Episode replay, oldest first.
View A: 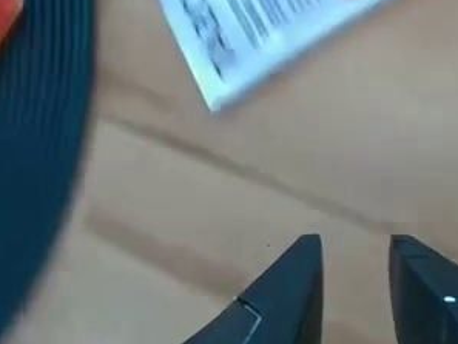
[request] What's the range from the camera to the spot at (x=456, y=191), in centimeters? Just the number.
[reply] 14.4
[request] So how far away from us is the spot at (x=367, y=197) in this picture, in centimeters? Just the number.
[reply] 15.6
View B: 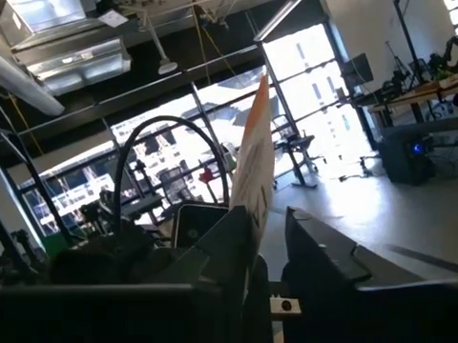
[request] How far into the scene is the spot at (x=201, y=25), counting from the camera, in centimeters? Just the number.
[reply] 449.2
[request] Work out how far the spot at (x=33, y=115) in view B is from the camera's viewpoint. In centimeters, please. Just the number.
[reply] 419.6
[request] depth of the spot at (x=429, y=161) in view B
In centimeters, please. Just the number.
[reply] 308.4
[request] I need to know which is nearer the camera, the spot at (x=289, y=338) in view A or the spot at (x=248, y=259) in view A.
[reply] spot at (x=289, y=338) in view A
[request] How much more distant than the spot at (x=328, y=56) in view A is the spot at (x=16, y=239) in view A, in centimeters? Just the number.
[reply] 5.5
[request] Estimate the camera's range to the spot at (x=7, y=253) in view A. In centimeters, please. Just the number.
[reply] 22.0
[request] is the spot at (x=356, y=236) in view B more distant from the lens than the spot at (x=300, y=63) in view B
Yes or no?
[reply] no
